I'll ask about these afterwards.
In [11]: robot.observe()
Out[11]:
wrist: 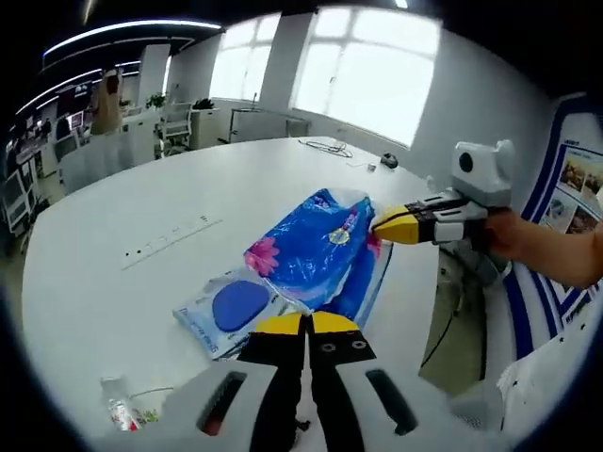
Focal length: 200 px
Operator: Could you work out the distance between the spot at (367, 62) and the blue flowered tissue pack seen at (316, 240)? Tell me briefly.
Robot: Just about 256.8 cm.
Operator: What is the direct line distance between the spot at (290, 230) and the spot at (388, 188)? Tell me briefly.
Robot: Looks like 97.0 cm.
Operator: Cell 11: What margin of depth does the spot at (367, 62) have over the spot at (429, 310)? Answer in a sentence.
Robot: I'd say 131.3 cm.
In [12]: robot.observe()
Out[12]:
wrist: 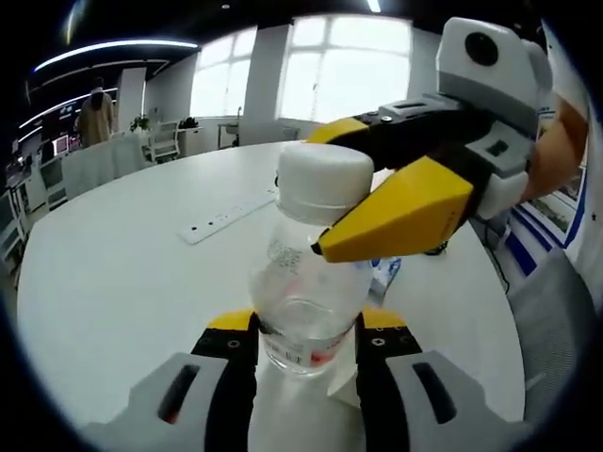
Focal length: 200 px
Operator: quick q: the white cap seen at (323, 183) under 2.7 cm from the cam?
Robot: nope
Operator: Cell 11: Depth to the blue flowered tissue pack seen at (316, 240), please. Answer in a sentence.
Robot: It's 16.1 cm away.
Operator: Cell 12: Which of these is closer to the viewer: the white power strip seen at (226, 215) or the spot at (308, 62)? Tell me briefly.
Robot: Looks like the white power strip seen at (226, 215).
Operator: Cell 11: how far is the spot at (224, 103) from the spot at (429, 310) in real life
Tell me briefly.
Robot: Around 418.4 cm, point to point.
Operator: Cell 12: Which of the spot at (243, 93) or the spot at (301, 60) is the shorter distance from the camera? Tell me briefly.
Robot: The spot at (301, 60).
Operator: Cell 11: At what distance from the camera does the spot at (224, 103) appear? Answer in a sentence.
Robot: The camera is 309.3 cm from the spot at (224, 103).
